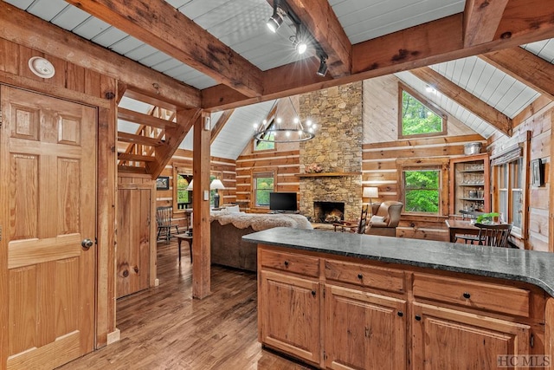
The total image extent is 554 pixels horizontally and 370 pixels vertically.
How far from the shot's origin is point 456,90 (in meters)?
4.20

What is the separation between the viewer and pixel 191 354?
87.4 inches

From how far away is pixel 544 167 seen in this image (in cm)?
284

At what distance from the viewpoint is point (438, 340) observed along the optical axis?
154 cm

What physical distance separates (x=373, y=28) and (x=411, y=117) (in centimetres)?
587

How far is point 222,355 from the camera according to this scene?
2215 millimetres

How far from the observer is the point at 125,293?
343 centimetres

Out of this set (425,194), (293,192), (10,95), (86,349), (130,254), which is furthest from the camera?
(293,192)

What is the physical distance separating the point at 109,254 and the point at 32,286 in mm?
550

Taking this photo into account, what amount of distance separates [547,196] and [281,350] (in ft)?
10.4

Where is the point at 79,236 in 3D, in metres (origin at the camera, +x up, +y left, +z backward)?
(-0.45, 1.70, -2.21)

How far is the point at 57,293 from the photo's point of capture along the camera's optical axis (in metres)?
2.07

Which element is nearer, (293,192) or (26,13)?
(26,13)

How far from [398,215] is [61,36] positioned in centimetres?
669

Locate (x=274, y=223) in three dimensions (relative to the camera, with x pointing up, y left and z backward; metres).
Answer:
(-0.60, 0.03, -3.98)

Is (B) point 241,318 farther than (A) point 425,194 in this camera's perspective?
No

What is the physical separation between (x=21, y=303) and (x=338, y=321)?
2318mm

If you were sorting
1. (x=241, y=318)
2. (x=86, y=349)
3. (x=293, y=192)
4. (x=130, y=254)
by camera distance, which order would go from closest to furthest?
1. (x=86, y=349)
2. (x=241, y=318)
3. (x=130, y=254)
4. (x=293, y=192)

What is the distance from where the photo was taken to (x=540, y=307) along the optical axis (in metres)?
1.30

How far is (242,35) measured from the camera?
214 centimetres

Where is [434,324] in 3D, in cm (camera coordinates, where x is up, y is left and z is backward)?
(-84, -95, -155)

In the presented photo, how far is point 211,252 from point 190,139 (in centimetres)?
411

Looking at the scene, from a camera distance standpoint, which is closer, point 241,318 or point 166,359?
point 166,359
